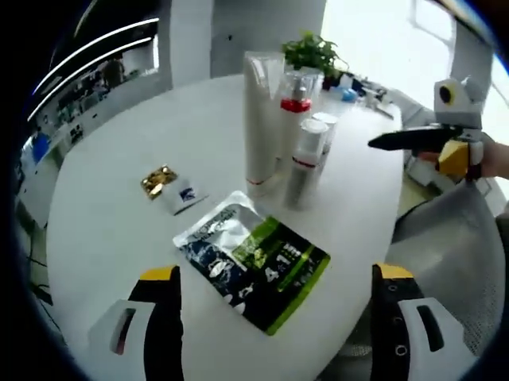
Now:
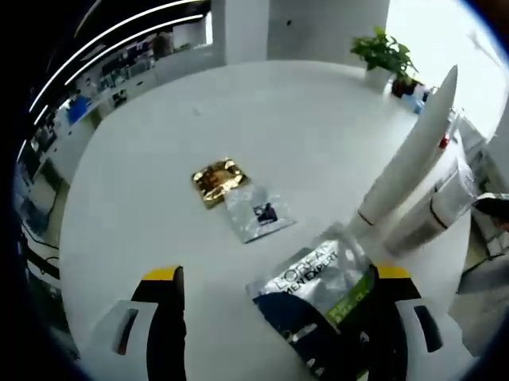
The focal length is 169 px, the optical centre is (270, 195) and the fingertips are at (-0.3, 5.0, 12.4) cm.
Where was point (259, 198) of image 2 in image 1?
[184, 186]
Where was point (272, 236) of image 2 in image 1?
[192, 207]
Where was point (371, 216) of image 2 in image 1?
[252, 175]
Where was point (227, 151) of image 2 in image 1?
[165, 158]
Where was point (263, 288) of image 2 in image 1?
[185, 240]
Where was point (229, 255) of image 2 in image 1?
[164, 226]
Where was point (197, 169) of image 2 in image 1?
[144, 176]
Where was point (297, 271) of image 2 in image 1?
[208, 225]
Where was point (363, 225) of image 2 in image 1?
[252, 186]
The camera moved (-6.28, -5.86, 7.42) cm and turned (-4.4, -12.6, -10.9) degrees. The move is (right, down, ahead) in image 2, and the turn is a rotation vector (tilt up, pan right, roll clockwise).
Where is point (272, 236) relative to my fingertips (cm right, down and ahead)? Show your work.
Match in image 1: (192, 207)
Lens distortion: small
Corrected for the turn = (192, 207) rotated by (4.4, 12.6, 10.9) degrees = (234, 183)
Disparity in y = 183 - 236 = -53 px
Pixels from centre = 183 - 195 = -12 px
Depth = (focal length * move down - pixels from centre * move ahead) / disparity = (169 * (-5.86) - (-12) * 7.42) / (-53) = (-990.34 - (-89.04)) / (-53) = -901.3 / (-53) = 17.0 cm
Right of the camera = (x - centre x) * depth / focal length = (272 - 270) * 17.0 / 169 = 0.2 cm
Down from the camera = (y - centre y) * depth / focal length = (236 - 195) * 17.0 / 169 = 4.1 cm
Offset = (right, down, depth) - fingertips = (0.2, 4.1, 17.0) - (-0.3, 5.0, 12.4) = (0.5, -0.9, 4.6) cm
Would closing now pinch that exact spot? no
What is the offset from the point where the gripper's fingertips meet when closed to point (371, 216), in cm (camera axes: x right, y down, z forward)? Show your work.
Match in image 1: (252, 175)
Lens distortion: too large to triangulate
Depth by eye: about 13.4 cm
Right of the camera: about 9.3 cm
Down from the camera: about 1.9 cm
Offset = (right, down, depth) - fingertips = (9.3, 1.9, 13.4) - (-0.3, 5.0, 12.4) = (9.6, -3.1, 1.0) cm
Would closing now pinch that exact spot? no
